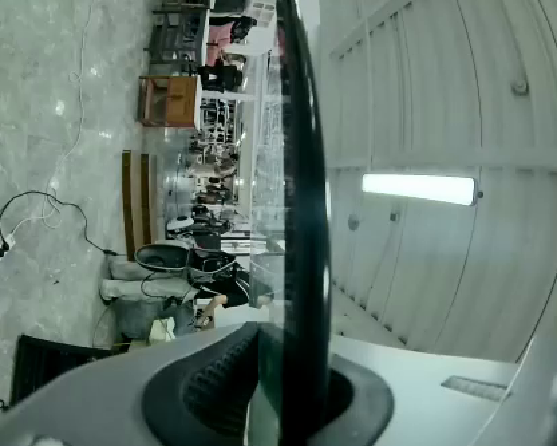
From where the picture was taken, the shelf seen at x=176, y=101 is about 2.0m away.
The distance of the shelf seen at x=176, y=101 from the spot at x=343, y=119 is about 2.4m.
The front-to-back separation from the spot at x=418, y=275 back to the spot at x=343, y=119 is 1.1m.
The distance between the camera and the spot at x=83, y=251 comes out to 1.1m.
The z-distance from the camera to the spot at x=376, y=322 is 2.3m.
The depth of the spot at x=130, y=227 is 1.9m.
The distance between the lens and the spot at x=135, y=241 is 2.0m.
